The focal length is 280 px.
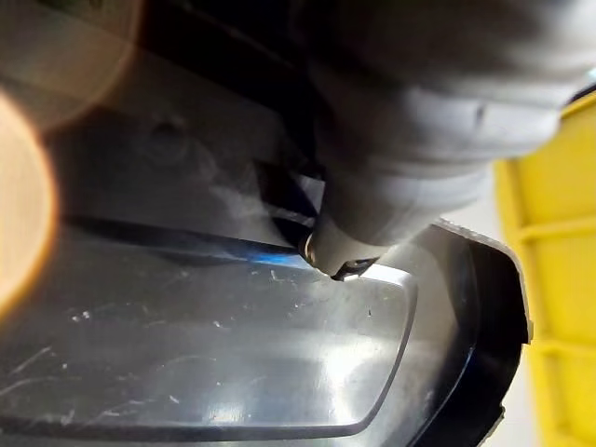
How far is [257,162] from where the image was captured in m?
0.143

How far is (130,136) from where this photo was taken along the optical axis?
124 millimetres

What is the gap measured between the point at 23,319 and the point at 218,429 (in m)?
0.115

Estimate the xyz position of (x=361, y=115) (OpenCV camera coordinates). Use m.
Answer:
(0.014, -0.030, 0.071)

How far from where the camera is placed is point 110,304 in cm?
13.4

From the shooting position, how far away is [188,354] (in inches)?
5.90

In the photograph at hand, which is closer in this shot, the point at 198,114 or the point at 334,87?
the point at 334,87

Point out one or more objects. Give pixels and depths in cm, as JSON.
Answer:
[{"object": "glossy housing", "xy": [233, 354], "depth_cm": 16.0}]

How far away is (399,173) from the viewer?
0.082 metres

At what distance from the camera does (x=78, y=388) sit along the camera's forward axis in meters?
0.131

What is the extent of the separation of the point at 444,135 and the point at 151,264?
5.35 inches

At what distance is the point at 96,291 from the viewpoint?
132 mm

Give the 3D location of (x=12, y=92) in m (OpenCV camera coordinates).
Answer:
(-0.110, -0.052, 0.103)

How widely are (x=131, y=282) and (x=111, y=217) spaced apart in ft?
0.107

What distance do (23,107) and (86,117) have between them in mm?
20

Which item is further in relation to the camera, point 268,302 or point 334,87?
point 268,302

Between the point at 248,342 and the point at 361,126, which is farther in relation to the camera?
the point at 248,342

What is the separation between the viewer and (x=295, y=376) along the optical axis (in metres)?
0.174
